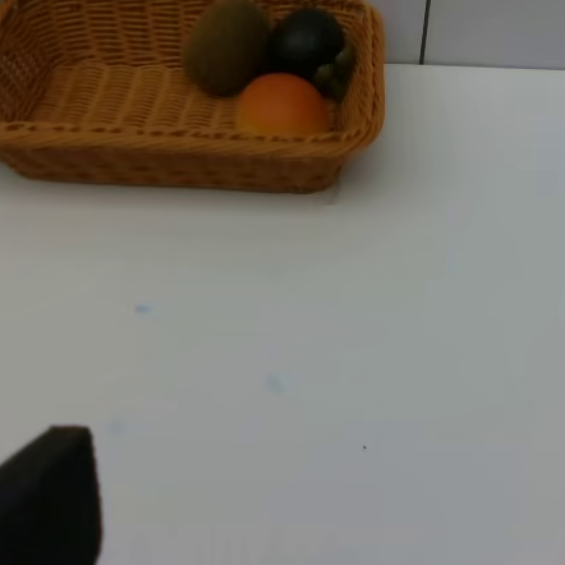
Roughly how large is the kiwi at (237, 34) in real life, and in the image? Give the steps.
Actual size ≈ 8.6 cm
Edges: (196, 84), (260, 7)
Size in the image = √((260 - 196)² + (84 - 7)²) = 100 px
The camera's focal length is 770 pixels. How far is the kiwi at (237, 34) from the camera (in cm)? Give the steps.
Depth = focal length · actual size / size in the image = 770 · 8.6 / 100 = 66.2 cm
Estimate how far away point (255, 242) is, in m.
0.571
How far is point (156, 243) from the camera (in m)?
0.569
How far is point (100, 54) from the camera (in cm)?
72.4
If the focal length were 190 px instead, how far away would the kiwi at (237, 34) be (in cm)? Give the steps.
Depth = focal length · actual size / size in the image = 190 · 8.6 / 100 = 16.3 cm
